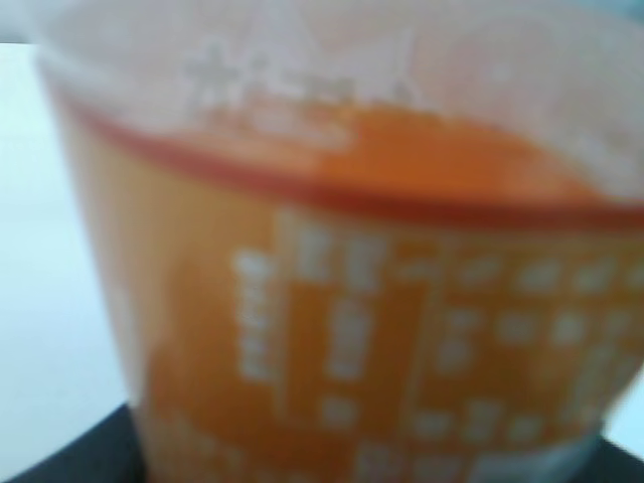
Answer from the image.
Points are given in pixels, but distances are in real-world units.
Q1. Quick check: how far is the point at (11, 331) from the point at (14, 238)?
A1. 5.9 centimetres

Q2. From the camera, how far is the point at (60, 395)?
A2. 19.3 centimetres

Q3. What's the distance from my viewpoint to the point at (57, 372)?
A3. 19.9 centimetres

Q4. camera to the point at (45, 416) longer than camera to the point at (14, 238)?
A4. no

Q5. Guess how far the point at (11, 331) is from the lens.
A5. 20.8 centimetres

